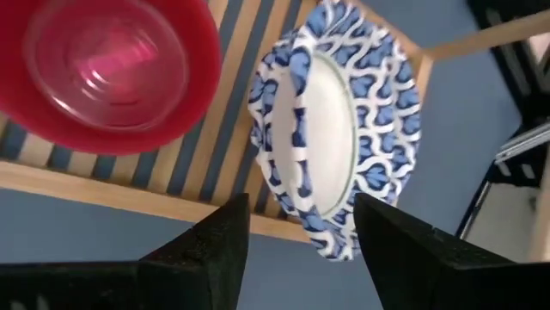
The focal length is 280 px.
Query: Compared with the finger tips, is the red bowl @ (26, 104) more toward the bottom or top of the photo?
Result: Top
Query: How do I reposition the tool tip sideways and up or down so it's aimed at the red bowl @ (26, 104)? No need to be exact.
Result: 14 centimetres left, then 3 centimetres up
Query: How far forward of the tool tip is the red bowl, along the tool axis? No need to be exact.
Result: About 4 centimetres
